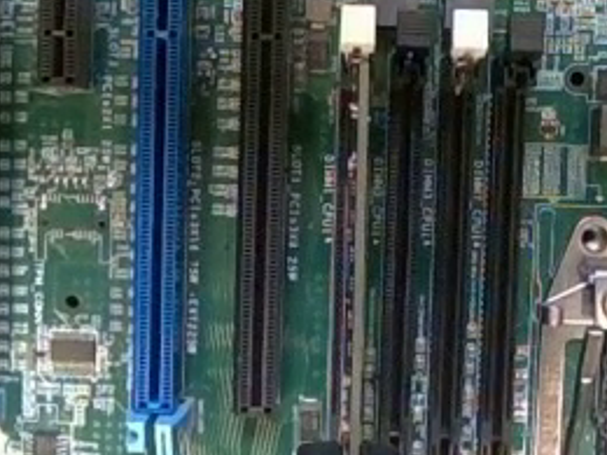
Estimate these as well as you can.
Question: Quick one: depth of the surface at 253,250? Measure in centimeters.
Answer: The depth is 18.3 cm.

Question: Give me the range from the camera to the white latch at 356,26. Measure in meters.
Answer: It's about 0.168 m away.

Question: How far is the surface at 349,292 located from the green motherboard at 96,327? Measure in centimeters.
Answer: About 5.3 cm, straight-line.

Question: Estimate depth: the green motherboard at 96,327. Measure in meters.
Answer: 0.193 m.

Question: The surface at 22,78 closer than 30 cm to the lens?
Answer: yes

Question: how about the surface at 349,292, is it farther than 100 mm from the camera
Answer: yes

